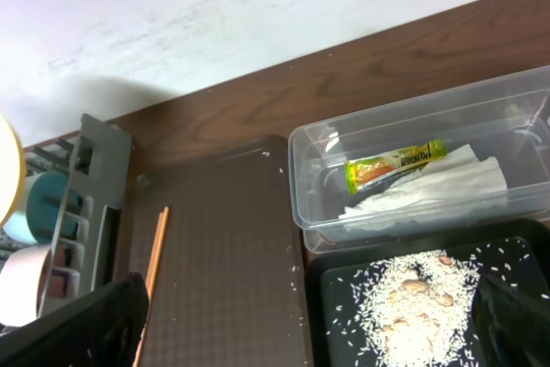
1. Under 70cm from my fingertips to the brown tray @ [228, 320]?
yes
